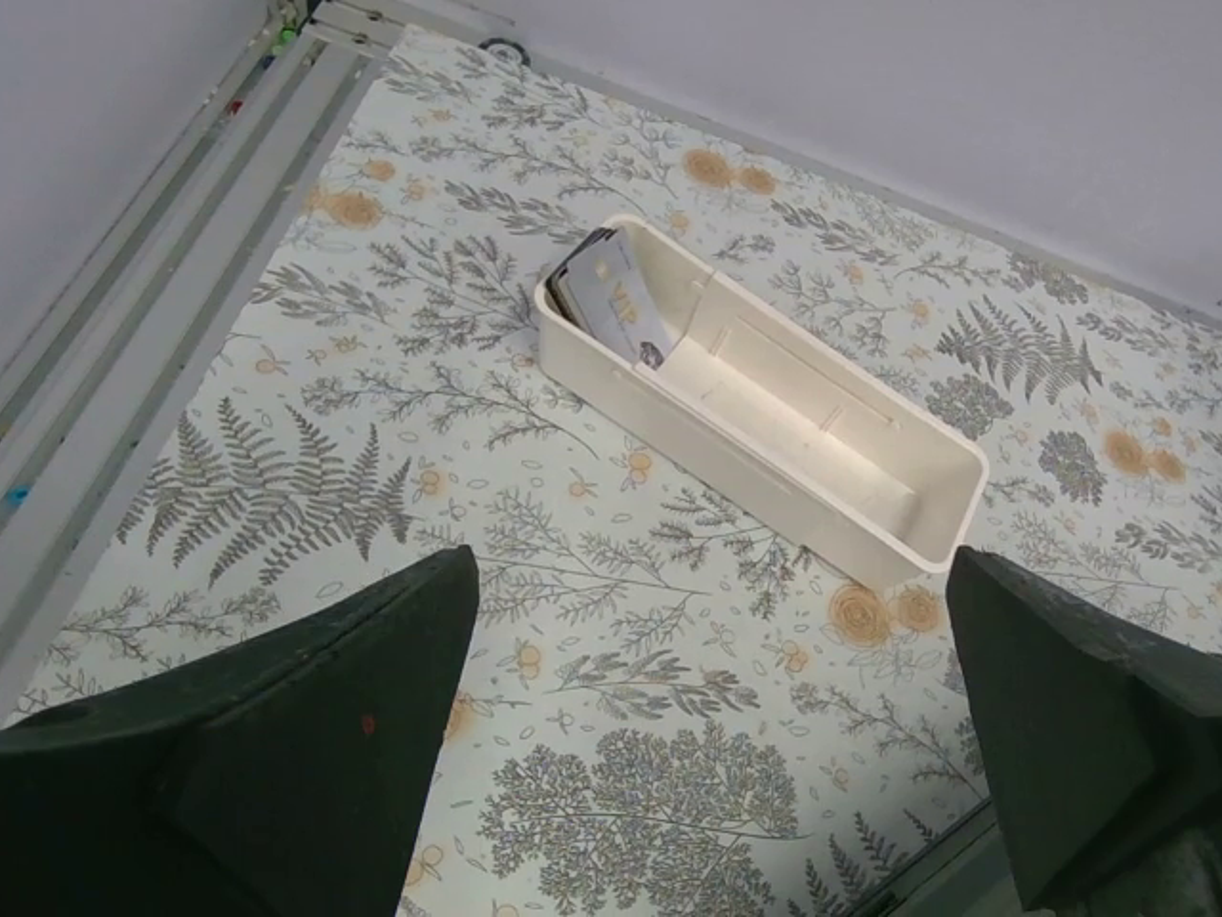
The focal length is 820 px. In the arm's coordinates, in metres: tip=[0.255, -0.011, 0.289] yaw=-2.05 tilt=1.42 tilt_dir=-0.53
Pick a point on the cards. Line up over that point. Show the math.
Cards: at (610, 298)
Spot straight below the gripper: (525, 803)
Offset right in the picture ≈ 0.007 m
Offset up in the picture ≈ 0.265 m
Picture right, in the arm's axes = (cos(yaw), sin(yaw)) = (cos(-2.05), sin(-2.05)) = (-0.461, -0.887)
Picture up, in the arm's axes = (-sin(yaw), cos(yaw)) = (0.887, -0.461)
Move = offset right × picture right + offset up × picture up = 0.007 × (-0.461, -0.887) + 0.265 × (0.887, -0.461) = (0.232, -0.128) m
Target = tip + move = (0.255, -0.011) + (0.232, -0.128) = (0.487, -0.139) m
Distance to move = √(0.232² + (-0.128)²) = 0.265 m
Lined up to begin with (within 0.02 m)? 0.265 ≥ 0.02, so no
